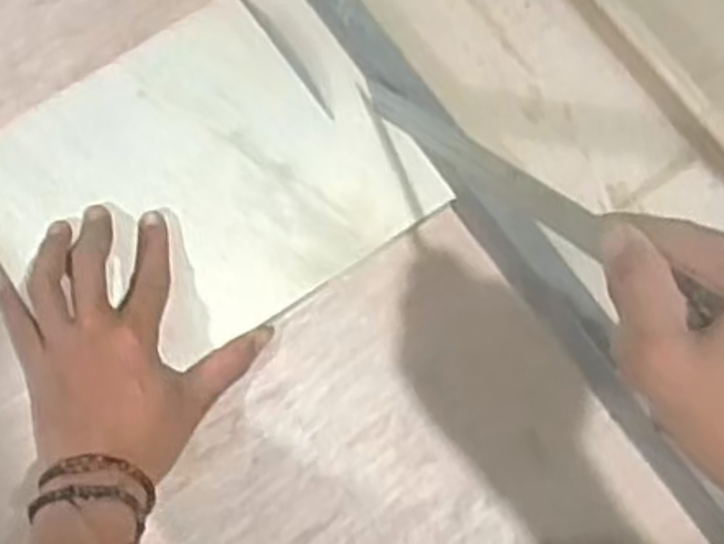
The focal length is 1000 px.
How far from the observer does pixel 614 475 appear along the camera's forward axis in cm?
60.8

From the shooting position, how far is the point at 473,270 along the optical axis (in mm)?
631

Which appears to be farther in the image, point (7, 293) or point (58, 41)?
point (58, 41)

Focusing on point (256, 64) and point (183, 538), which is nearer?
point (183, 538)

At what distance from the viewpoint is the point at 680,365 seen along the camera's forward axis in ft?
1.200

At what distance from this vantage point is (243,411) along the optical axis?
23.25 inches

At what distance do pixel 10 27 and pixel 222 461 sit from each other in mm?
316

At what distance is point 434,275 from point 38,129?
0.262m

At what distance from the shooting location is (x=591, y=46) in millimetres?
669

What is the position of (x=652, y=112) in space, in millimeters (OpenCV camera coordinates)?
(178, -99, 657)

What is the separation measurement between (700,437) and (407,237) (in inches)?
11.60

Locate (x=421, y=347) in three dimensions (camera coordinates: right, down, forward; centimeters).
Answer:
(3.4, 4.6, 61.8)

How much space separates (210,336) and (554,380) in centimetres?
20.7

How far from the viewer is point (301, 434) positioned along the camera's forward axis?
1.948 feet

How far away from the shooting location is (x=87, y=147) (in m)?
0.603

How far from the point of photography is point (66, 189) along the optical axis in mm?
593

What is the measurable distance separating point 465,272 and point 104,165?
0.758 ft

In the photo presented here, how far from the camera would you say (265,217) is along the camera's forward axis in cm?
60.6

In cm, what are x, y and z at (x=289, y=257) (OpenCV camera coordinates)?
(-4.4, -0.9, 60.2)

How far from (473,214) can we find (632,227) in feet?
0.737
